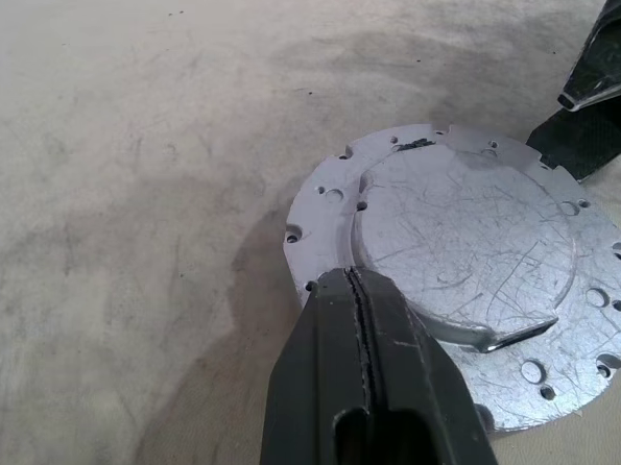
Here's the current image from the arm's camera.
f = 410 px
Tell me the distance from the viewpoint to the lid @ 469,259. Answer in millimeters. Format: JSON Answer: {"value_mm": 100}
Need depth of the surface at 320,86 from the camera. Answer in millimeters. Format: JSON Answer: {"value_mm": 194}
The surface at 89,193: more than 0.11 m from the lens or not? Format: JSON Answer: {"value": true}
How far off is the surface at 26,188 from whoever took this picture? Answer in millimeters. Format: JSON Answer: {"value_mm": 155}
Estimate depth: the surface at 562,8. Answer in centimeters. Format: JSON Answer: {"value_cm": 23.9}
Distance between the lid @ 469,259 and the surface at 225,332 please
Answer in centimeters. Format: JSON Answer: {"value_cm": 7.3}
